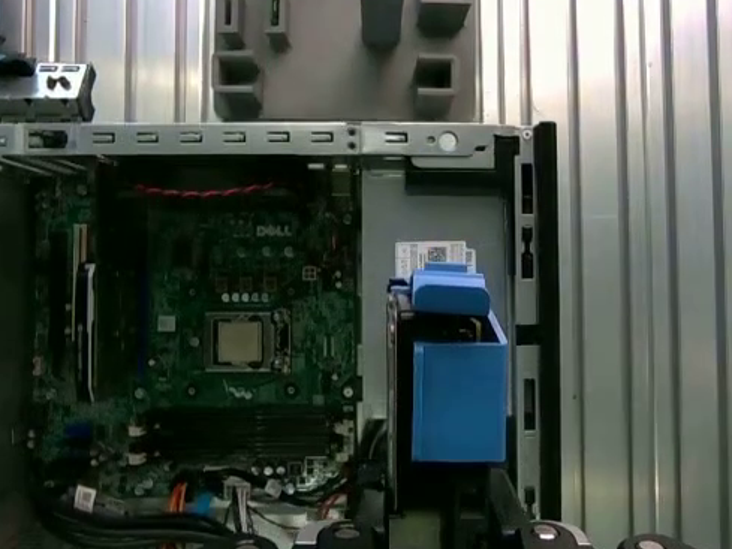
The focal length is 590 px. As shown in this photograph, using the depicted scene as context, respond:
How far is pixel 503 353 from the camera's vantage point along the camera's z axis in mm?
120

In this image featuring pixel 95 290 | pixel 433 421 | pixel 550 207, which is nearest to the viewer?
pixel 433 421

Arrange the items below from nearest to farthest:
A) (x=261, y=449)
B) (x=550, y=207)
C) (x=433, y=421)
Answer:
(x=433, y=421)
(x=550, y=207)
(x=261, y=449)

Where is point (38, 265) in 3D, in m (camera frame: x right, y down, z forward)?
(-0.248, -0.007, 0.461)

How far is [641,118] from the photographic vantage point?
18.23 inches

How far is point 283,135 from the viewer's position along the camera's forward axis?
0.300 m

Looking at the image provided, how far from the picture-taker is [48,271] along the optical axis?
459 millimetres

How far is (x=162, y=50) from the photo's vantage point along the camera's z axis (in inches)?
18.65

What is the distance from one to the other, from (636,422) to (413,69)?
0.334 m

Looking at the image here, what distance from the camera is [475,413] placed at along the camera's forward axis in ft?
0.396

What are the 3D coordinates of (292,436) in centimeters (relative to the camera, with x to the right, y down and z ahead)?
(-5.5, 12.1, 45.4)

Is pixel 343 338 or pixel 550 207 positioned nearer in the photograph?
pixel 550 207

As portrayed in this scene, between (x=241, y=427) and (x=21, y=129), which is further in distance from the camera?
(x=241, y=427)

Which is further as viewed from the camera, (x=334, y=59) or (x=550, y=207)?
(x=334, y=59)

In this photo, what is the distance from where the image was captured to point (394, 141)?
0.987 ft

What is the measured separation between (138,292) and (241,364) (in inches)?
3.66

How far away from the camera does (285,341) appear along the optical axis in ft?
1.491

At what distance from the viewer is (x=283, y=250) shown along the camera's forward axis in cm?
45.7

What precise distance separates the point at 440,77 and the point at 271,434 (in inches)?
11.83

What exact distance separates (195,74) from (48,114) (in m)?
0.149

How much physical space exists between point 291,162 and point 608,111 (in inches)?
11.22

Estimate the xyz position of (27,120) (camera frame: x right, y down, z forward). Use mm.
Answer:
(-197, -90, 352)

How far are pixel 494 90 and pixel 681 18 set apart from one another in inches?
6.63
